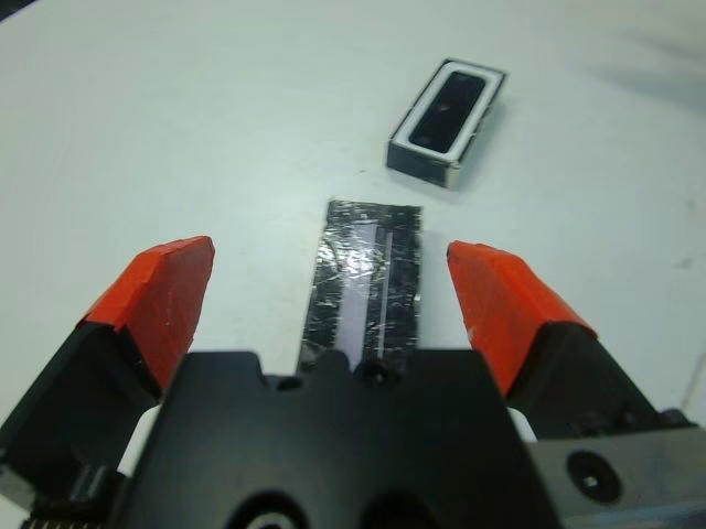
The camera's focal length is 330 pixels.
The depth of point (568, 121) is two hundred forty-nine millimetres.
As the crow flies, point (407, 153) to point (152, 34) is two hundred seventy-six millimetres.
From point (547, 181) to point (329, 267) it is one hundred sixty-eight millimetres.
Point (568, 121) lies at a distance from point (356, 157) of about one hundred sixty-five millimetres.
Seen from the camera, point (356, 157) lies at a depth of two hundred thirty-five millimetres.
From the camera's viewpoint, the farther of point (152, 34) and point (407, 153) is point (152, 34).
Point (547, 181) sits two hundred twenty-three millimetres from the camera.
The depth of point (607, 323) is one hundred seventy-seven millimetres.
